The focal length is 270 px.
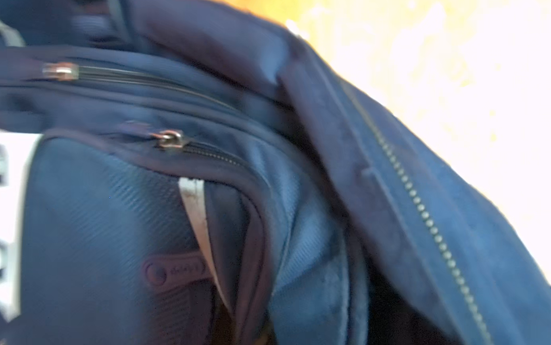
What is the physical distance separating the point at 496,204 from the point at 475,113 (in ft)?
0.120

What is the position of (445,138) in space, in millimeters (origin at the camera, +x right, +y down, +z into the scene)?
(73, -14, 127)

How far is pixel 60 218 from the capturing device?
0.121 m

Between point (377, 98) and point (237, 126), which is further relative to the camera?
point (377, 98)

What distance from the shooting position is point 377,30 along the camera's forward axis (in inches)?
5.17

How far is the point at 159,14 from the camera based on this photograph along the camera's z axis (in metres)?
0.109

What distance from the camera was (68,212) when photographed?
119 millimetres

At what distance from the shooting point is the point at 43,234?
12.6cm

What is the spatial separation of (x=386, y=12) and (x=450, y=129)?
0.058m

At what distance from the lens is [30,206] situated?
0.127m

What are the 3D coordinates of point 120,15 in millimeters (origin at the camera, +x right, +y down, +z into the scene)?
(-74, -70, 116)

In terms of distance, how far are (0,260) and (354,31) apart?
23.0cm

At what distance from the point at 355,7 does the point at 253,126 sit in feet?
0.264

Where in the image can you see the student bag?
(102, 228)

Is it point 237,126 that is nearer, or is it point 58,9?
point 237,126

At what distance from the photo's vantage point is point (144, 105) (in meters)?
0.113

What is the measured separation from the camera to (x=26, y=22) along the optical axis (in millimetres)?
135
